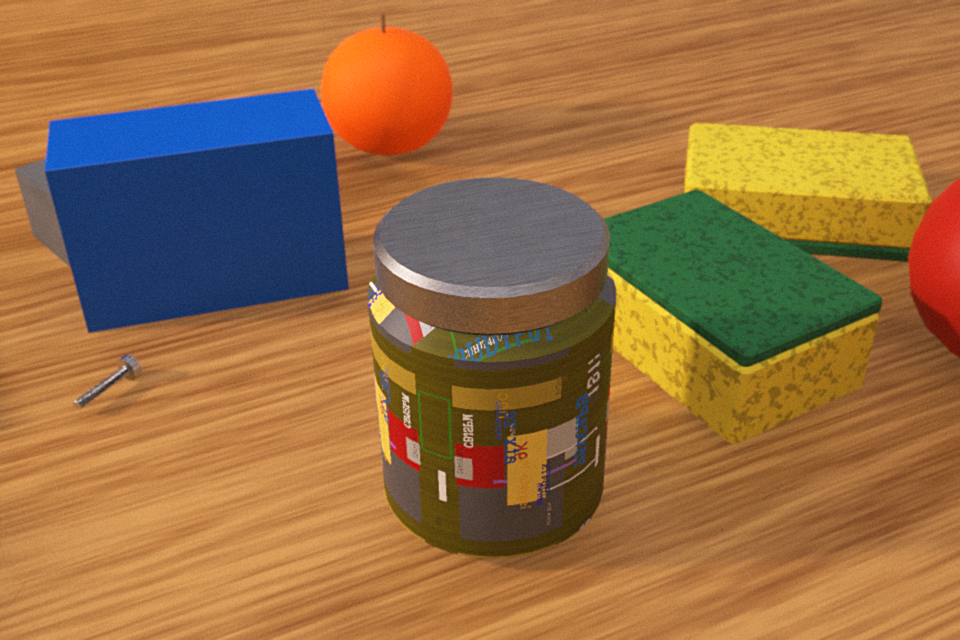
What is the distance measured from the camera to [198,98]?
2.076ft

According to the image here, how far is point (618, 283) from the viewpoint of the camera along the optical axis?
0.397 meters

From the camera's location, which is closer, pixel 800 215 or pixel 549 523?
pixel 549 523

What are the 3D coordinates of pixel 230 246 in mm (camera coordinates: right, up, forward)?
(-100, 30, 428)

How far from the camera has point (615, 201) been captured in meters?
0.518

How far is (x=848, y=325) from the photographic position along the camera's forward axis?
1.211 ft

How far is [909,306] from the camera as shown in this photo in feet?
1.439

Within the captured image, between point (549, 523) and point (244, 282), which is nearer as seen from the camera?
point (549, 523)

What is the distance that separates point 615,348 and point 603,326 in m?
0.123

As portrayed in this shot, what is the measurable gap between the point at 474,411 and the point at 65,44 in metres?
0.549

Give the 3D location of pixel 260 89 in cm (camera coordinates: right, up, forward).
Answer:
(-13.3, 13.9, 64.3)

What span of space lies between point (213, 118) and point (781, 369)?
0.240 meters

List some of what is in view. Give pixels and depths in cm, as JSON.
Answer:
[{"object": "bolt", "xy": [124, 370], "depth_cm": 40.0}, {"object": "jar", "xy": [492, 363], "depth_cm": 27.8}]

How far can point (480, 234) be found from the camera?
293 millimetres

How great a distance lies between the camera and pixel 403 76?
0.523 m

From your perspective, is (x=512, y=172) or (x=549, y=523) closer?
(x=549, y=523)

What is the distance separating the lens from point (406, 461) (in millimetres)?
312

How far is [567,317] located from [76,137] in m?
0.234
